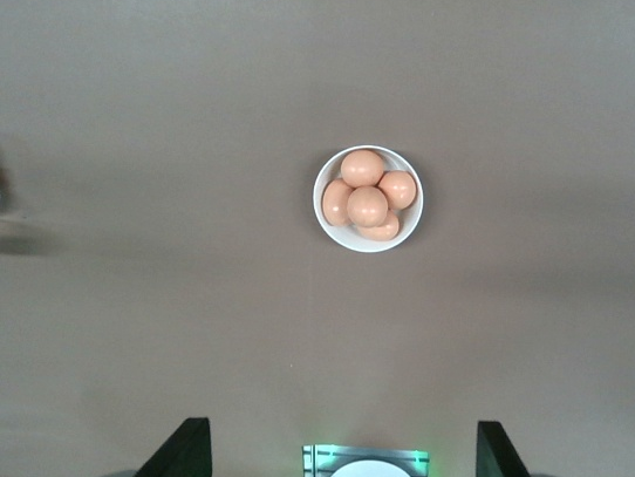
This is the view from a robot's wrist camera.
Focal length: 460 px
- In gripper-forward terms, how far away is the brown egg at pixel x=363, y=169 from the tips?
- 33.0 cm.
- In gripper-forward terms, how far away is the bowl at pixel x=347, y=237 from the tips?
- 36.4 cm.
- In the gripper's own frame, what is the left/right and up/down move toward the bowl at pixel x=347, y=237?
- 2.0 cm to the left; 5.0 cm up.
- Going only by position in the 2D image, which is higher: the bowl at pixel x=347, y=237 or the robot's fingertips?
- The bowl at pixel x=347, y=237.
